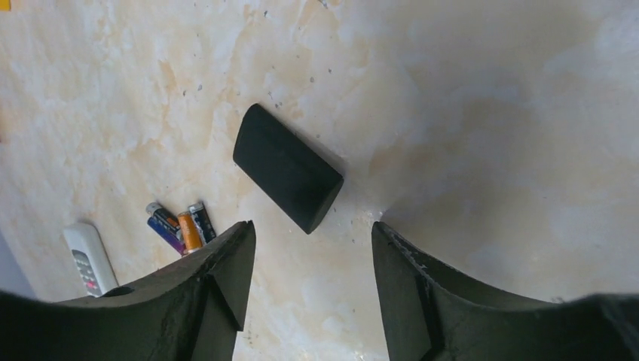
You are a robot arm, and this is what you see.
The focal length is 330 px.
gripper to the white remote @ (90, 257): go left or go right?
In this image, the white remote @ (90, 257) sits on the gripper's left.
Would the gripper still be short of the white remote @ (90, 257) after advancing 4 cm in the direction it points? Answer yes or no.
Yes.
